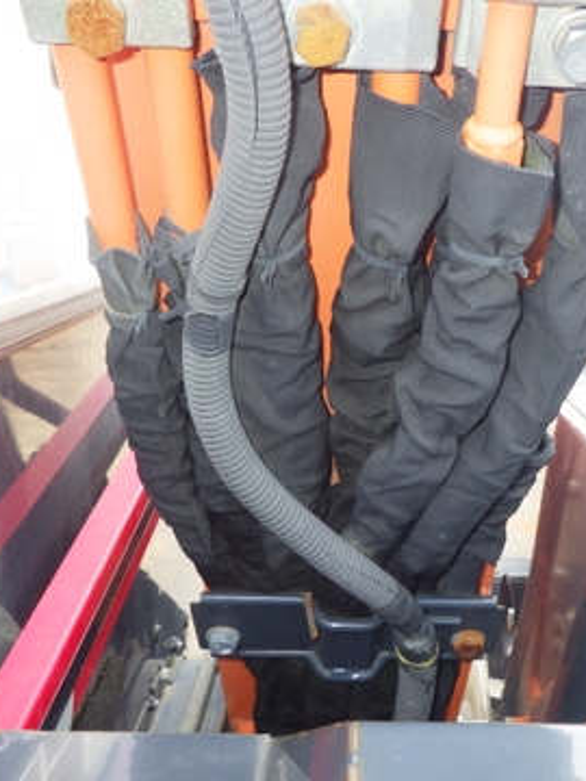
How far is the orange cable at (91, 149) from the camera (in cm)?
56.4
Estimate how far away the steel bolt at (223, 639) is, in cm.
91.6
